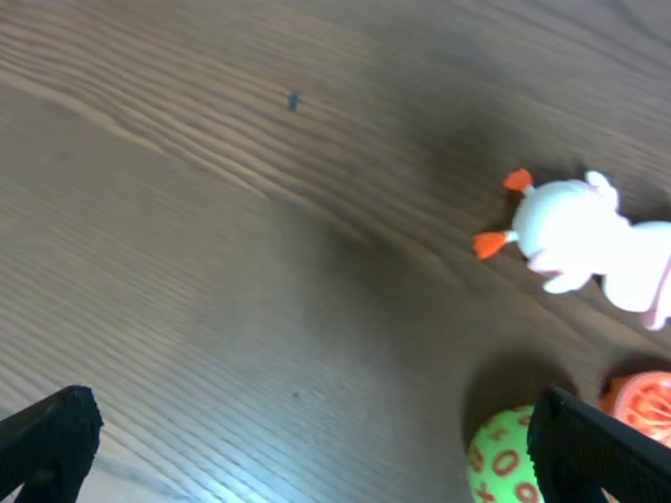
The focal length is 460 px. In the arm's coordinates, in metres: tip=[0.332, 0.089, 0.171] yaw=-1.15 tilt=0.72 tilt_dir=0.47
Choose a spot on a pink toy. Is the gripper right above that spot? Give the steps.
Pink toy: pixel (667, 267)
Spot straight below the gripper: (315, 389)
Error right in the picture ≈ 0.181 m
Error up in the picture ≈ 0.062 m
Picture right, in the arm's axes = (cos(yaw), sin(yaw)) = (cos(-1.15), sin(-1.15)) = (0.408, -0.913)
Picture up, in the arm's axes = (-sin(yaw), cos(yaw)) = (0.913, 0.408)
Move = error right × picture right + error up × picture up = 0.181 × (0.408, -0.913) + 0.062 × (0.913, 0.408) = (0.130, -0.140) m
New position = tip + move = (0.332, 0.089) + (0.130, -0.140) = (0.462, -0.051) m
Length of the move = √(0.130² + (-0.140)²) = 0.191 m
Lined up (within 0.02 m)? 0.191 ≥ 0.02, so no
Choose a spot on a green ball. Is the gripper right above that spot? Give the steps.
Green ball: pixel (499, 470)
Spot straight below the gripper: (315, 389)
Error right in the picture ≈ 0.087 m
Error up in the picture ≈ -0.034 m
Picture right, in the arm's axes = (cos(yaw), sin(yaw)) = (cos(-1.15), sin(-1.15)) = (0.408, -0.913)
Picture up, in the arm's axes = (-sin(yaw), cos(yaw)) = (0.913, 0.408)
Move = error right × picture right + error up × picture up = 0.087 × (0.408, -0.913) + (-0.034) × (0.913, 0.408) = (0.004, -0.093) m
New position = tip + move = (0.332, 0.089) + (0.004, -0.093) = (0.336, -0.004) m
Length of the move = √(0.004² + (-0.093)²) = 0.093 m
Lined up (within 0.02 m)? 0.093 ≥ 0.02, so no
